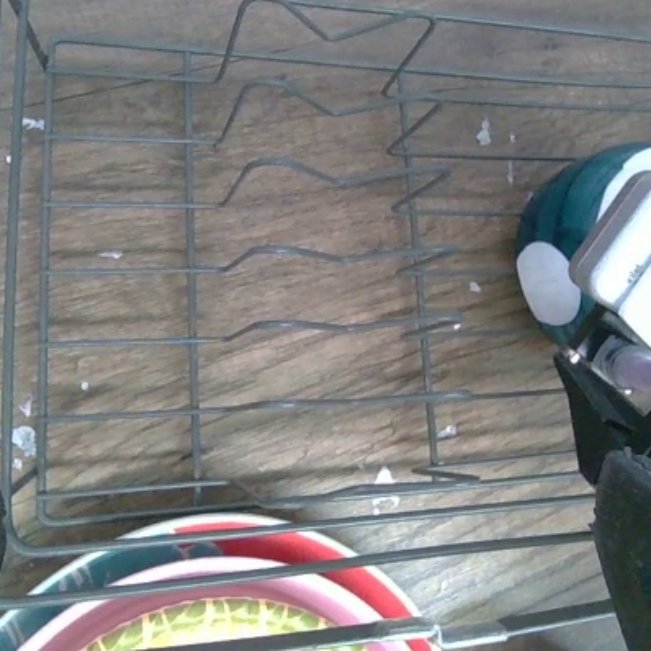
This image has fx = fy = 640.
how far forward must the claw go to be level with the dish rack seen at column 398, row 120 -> Looks like 27.0 cm.
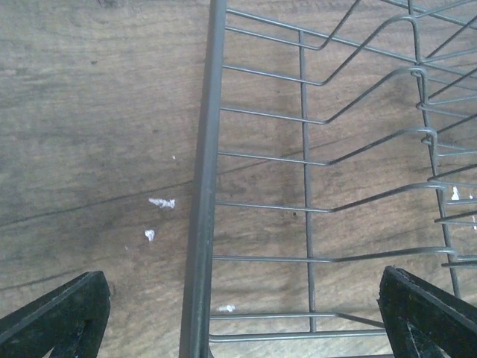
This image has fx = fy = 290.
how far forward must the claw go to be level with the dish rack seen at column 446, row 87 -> Looks like 20.8 cm.
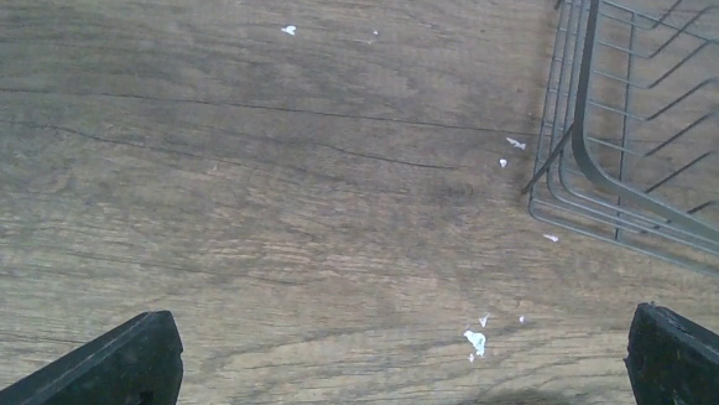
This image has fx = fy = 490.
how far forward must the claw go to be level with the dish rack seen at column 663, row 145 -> Looks like 27.0 cm.
